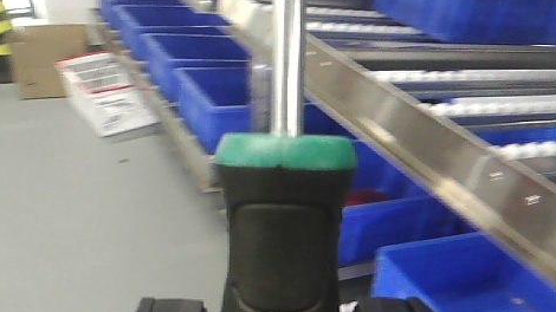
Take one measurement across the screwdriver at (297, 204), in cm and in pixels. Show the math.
Physical size: about 2.2 cm
Edge pixels: (226, 203), (342, 205)
Size in pixels = sqrt((342 - 226)^2 + (205 - 203)^2) = 116 px
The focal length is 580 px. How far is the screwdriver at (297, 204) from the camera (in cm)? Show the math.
Distance from the camera = focal length * physical size / size in pixels = 580 * 2.2 / 116 = 11.0 cm
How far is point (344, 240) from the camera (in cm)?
132.8
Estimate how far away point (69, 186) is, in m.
2.323
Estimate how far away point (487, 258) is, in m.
1.349
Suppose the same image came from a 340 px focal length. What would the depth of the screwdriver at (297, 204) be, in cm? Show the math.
Distance from the camera = focal length * physical size / size in pixels = 340 * 2.2 / 116 = 6.4 cm
